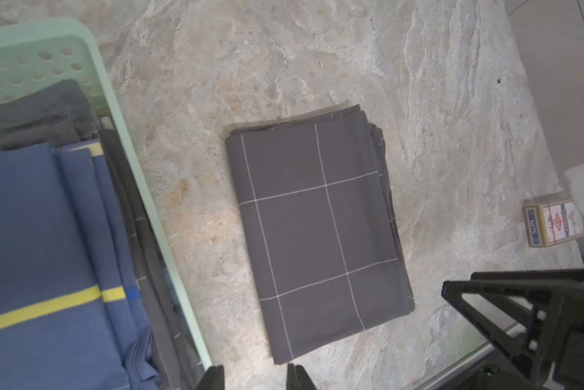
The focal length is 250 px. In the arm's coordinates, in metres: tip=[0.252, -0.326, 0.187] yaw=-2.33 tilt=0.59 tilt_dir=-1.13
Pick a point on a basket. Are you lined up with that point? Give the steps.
Basket: at (9, 38)
Spot straight below the gripper: (223, 291)
Gap right in the picture ~ -0.147 m
Gap up in the picture ~ 0.174 m
Picture right, in the arm's axes = (cos(yaw), sin(yaw)) = (cos(-2.33), sin(-2.33)) = (-0.688, -0.725)
Picture up, in the arm's axes = (-sin(yaw), cos(yaw)) = (0.725, -0.688)
Move = gap right * picture right + gap up * picture up = -0.147 * (-0.688, -0.725) + 0.174 * (0.725, -0.688) = (0.227, -0.013) m
New position = tip + move = (0.252, -0.326) + (0.227, -0.013) = (0.479, -0.339) m
Distance to move = sqrt(0.227**2 + (-0.013)**2) = 0.227 m
Lined up (within 0.02 m)? 0.227 >= 0.02, so no
